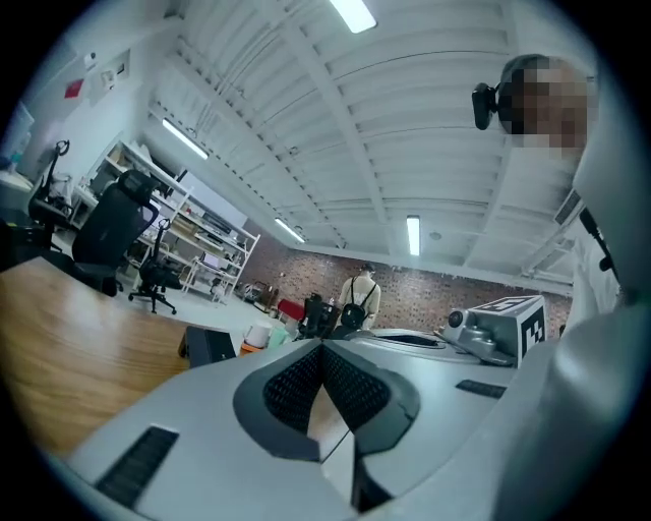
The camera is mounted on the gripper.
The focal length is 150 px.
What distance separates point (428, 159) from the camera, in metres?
~1.46 metres
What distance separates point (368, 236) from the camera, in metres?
~3.64 metres
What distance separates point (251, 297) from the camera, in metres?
~4.65 metres
